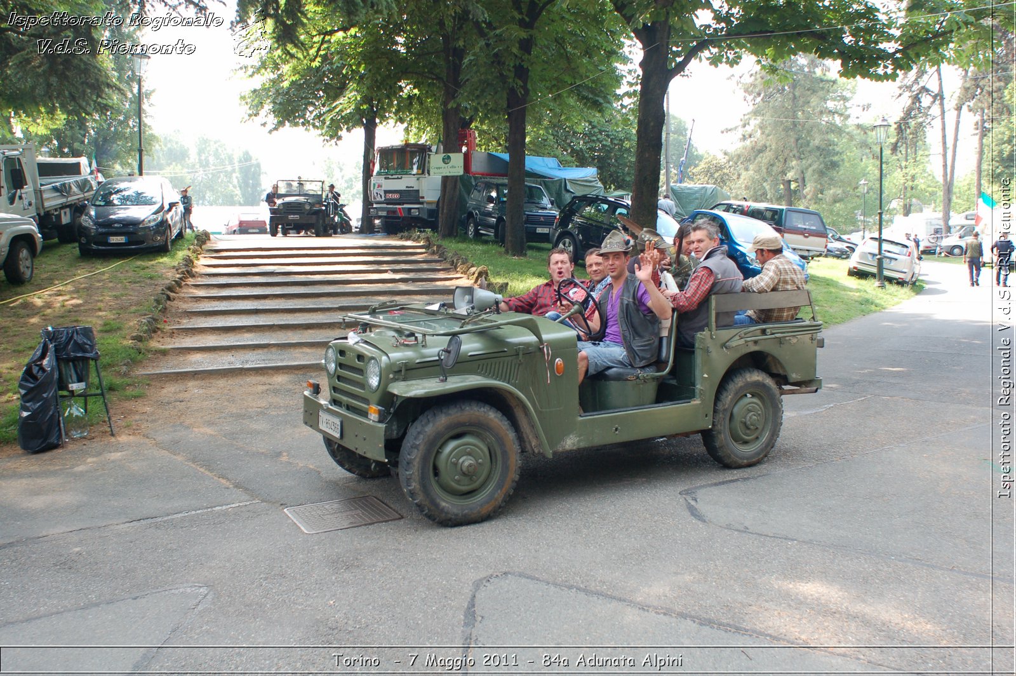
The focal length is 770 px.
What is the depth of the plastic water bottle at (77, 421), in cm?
782.4
